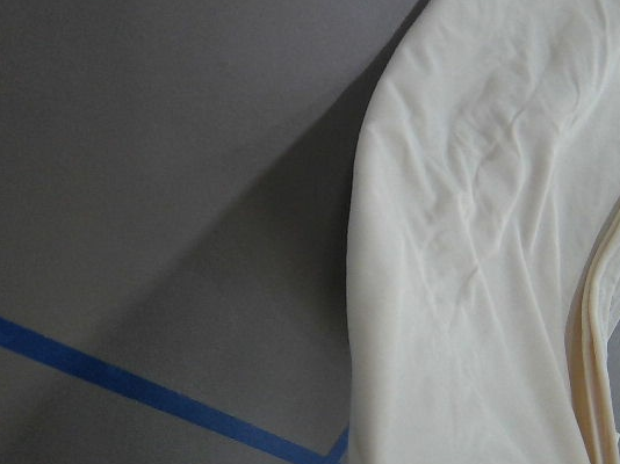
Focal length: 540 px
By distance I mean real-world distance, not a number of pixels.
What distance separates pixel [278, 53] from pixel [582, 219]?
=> 24.2 cm
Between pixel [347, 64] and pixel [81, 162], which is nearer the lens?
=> Pixel [81, 162]
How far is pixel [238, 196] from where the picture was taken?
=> 23.4 cm
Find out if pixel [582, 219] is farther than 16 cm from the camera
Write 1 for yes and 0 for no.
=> 1
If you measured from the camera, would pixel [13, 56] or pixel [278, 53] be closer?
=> Pixel [13, 56]
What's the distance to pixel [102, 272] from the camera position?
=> 21.5 cm
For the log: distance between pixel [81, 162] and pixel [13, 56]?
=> 4.1 cm
